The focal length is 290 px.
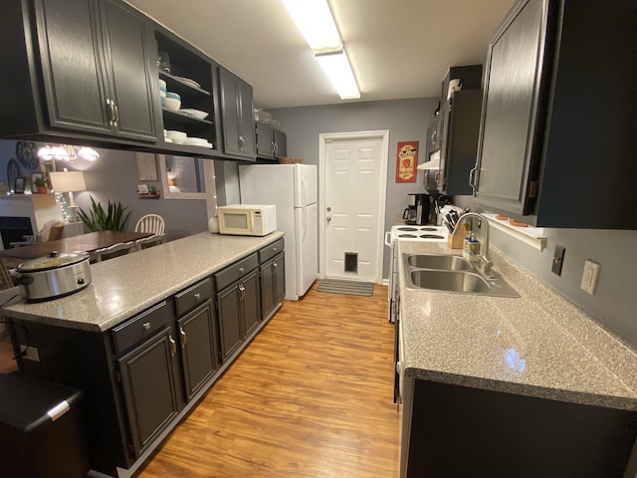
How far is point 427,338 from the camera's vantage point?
41.1 inches

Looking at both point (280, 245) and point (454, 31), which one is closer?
point (454, 31)

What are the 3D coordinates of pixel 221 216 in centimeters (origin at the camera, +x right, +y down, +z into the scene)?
(-102, -24, 300)

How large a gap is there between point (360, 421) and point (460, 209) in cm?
197

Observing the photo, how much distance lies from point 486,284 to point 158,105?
2.24m

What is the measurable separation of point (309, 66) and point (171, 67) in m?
1.14

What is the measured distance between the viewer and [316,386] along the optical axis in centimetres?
211

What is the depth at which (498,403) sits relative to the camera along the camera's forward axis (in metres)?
0.88

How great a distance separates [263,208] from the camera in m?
2.91

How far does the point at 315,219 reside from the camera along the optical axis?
387cm

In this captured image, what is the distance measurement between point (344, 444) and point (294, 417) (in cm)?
36

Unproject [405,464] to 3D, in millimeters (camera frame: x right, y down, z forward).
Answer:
(307, 794, 1006)

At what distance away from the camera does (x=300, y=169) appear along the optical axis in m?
3.27

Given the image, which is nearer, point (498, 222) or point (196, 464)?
point (196, 464)

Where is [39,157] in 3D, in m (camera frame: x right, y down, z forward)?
(-5.07, -1.47, 5.18)

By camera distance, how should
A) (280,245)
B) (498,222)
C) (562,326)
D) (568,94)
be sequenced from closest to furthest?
1. (568,94)
2. (562,326)
3. (498,222)
4. (280,245)

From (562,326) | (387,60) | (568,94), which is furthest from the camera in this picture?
(387,60)

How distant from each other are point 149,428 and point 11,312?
0.87 m

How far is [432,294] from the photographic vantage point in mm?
1445

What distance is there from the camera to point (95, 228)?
16.4ft

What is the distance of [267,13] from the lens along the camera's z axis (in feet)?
5.65

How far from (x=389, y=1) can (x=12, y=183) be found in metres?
7.26
